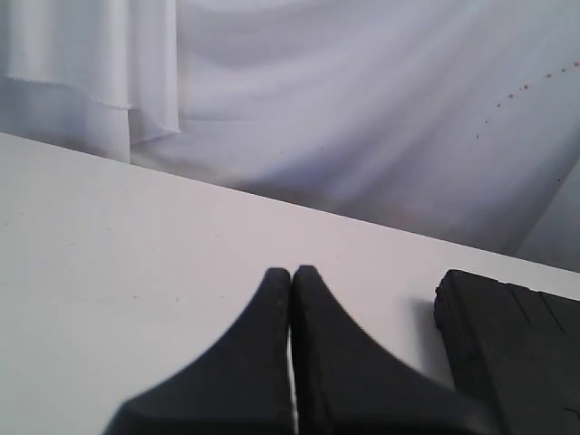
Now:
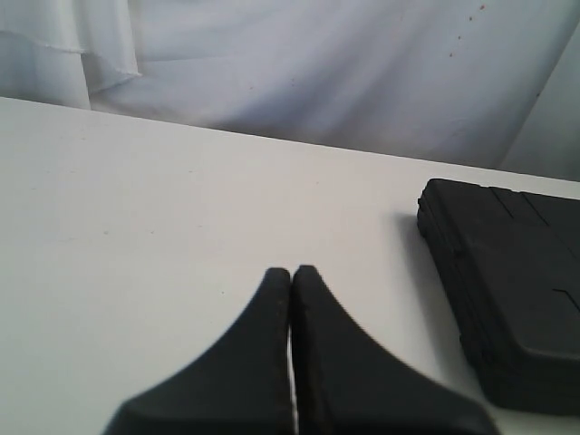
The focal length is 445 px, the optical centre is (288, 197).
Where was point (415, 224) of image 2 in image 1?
[431, 312]
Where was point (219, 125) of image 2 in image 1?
[247, 185]
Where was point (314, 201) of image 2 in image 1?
[333, 278]
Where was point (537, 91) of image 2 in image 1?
[561, 181]
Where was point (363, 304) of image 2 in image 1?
hidden
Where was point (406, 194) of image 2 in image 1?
[424, 280]
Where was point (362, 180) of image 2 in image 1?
[382, 259]
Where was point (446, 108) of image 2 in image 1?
[469, 188]
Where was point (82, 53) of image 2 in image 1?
[129, 109]
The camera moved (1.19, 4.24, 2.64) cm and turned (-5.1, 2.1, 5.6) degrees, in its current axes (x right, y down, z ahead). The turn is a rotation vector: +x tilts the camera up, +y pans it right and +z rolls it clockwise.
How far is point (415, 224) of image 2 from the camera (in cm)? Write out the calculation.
Match in image 1: (431, 312)
Lens distortion: small
With the camera's turn undone = (431, 312) rotated by (5.1, -2.1, -5.6) degrees = (419, 256)
Shift in y = 256 - 224 = 32 px
Pixels from centre = 256 - 197 = 59 px
Depth = (focal length * move down - pixels from centre * move ahead) / shift = (445 * 4.24 - 59 * 2.64) / 32 = (1886.8 - 155.76) / 32 = 1731.04 / 32 = 54.1 cm
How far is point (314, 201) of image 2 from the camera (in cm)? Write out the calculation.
Match in image 1: (333, 278)
Lens distortion: small
With the camera's turn undone = (333, 278) rotated by (5.1, -2.1, -5.6) degrees = (322, 234)
Shift in y = 234 - 201 = 33 px
Pixels from centre = 234 - 197 = 37 px
Depth = (focal length * move down - pixels from centre * move ahead) / shift = (445 * 4.24 - 37 * 2.64) / 33 = (1886.8 - 97.68) / 33 = 1789.12 / 33 = 54.2 cm
